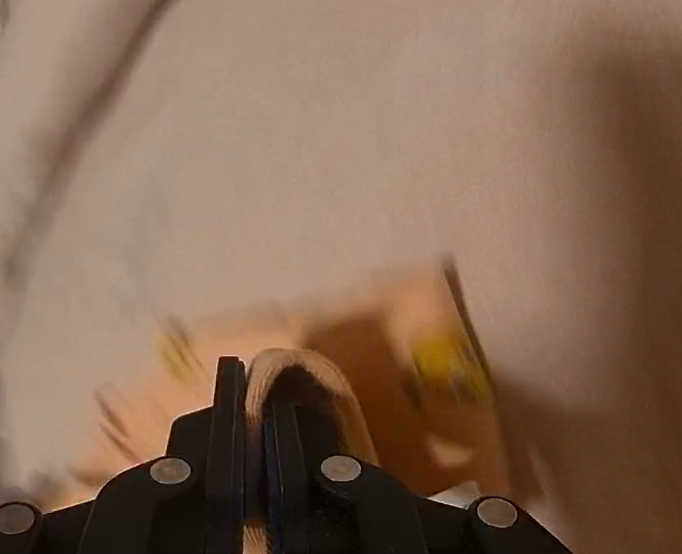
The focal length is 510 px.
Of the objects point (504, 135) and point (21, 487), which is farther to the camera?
point (21, 487)

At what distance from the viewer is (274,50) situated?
0.147 m

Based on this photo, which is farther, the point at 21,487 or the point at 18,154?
the point at 21,487

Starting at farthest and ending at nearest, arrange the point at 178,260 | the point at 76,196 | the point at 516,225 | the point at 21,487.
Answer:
1. the point at 21,487
2. the point at 76,196
3. the point at 178,260
4. the point at 516,225

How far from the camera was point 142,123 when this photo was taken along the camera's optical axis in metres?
0.220

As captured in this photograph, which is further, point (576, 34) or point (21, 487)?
point (21, 487)

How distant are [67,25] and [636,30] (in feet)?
0.894

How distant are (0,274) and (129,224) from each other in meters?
0.395

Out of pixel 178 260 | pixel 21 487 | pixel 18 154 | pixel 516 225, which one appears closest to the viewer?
pixel 516 225

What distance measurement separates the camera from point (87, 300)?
274 mm

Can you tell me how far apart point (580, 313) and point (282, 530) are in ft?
0.199

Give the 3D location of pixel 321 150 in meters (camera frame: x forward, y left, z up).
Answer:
(0.131, 0.005, 0.033)

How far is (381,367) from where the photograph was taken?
11.7cm

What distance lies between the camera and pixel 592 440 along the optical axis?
79mm

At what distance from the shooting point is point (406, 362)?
0.365 feet

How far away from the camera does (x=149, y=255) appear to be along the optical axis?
20.9cm

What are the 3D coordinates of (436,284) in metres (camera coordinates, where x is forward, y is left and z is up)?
(0.106, -0.020, -0.002)

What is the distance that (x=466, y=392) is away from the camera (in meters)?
0.100

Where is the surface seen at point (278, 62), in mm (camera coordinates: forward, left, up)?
(145, 18, 66)

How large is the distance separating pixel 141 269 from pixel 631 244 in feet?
0.645

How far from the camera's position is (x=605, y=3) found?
7.5 cm

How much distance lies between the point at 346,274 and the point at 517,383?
5.1 centimetres

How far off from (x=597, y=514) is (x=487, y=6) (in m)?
0.102
